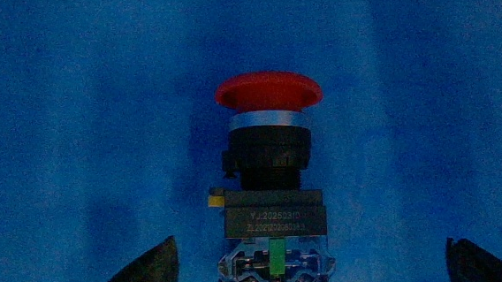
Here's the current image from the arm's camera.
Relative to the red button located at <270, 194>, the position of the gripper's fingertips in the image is lower.
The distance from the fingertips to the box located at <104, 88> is 11.5 centimeters.
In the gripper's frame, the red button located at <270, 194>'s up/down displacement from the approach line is 0.4 centimeters up.
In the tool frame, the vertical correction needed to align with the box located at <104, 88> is 2.5 centimeters up.
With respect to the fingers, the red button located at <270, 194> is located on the left.
